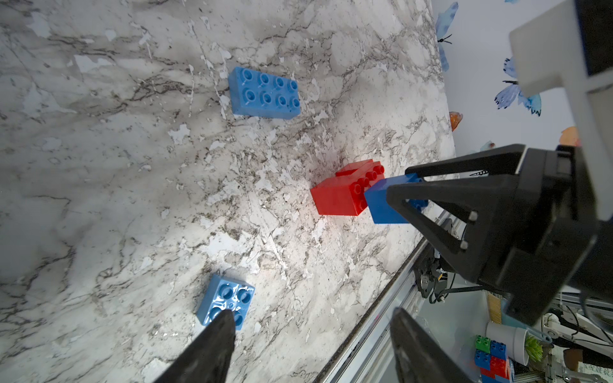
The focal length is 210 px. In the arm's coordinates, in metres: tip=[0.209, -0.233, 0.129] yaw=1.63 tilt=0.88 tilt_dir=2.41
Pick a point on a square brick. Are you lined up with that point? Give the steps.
Square brick: pixel (226, 297)
Going straight down, the gripper lands at: (219, 270)
Error right in the image ≈ 0.000 m
Error up in the image ≈ -0.017 m
Image right, in the arm's axes = (cos(yaw), sin(yaw)) = (cos(1.63), sin(1.63)) = (-0.059, 0.998)
Image up, in the arm's axes = (-sin(yaw), cos(yaw)) = (-0.998, -0.059)
Move = error right × image right + error up × image up = 0.000 × (-0.059, 0.998) + (-0.017) × (-0.998, -0.059) = (0.017, 0.001) m
New position = tip + move = (0.209, -0.233) + (0.017, 0.001) = (0.226, -0.232) m
Length of the move = √(0.017² + 0.001²) = 0.017 m
Lined up (within 0.02 m)? 0.017 < 0.02, so yes
